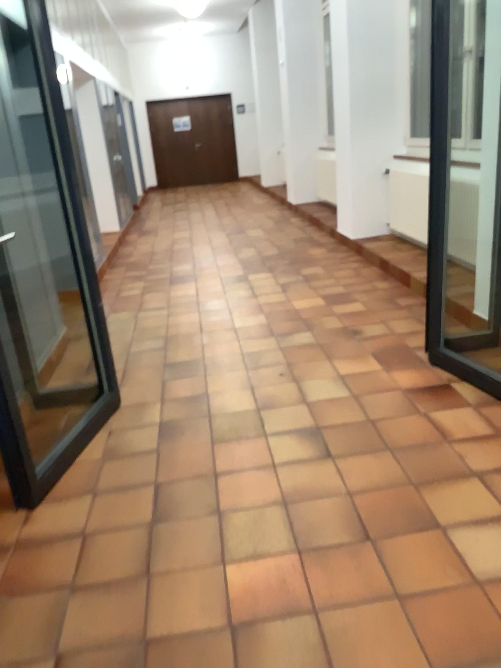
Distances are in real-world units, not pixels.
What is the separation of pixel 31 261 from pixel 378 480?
2.09 meters

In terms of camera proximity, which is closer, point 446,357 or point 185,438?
point 185,438

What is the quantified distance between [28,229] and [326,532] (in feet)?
6.97

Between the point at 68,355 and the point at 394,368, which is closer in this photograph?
the point at 394,368

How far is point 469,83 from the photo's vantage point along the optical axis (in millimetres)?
4219

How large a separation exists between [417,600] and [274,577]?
0.43 m

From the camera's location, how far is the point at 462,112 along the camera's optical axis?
436 cm

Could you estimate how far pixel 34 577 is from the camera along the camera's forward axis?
187 centimetres

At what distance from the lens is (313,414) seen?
2729 millimetres

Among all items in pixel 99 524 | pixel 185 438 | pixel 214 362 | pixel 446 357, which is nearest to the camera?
pixel 99 524

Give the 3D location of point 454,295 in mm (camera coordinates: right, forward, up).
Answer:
(1466, 4027, 228)

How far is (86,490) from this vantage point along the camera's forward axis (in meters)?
2.29

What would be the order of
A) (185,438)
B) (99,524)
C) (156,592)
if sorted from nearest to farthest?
1. (156,592)
2. (99,524)
3. (185,438)

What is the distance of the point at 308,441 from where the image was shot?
2500mm

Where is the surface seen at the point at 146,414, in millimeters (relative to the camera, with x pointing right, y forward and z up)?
(-531, 2891, -454)

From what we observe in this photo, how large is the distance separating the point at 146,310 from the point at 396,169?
252 cm

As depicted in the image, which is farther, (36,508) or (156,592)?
(36,508)

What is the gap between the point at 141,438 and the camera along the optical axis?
2660mm

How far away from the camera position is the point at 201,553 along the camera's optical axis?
6.22ft

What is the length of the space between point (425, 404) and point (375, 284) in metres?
2.09

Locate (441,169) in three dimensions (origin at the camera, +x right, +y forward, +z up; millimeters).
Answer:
(954, 2799, 782)

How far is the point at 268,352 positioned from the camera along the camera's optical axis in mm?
3521

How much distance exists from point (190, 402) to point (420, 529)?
144 centimetres
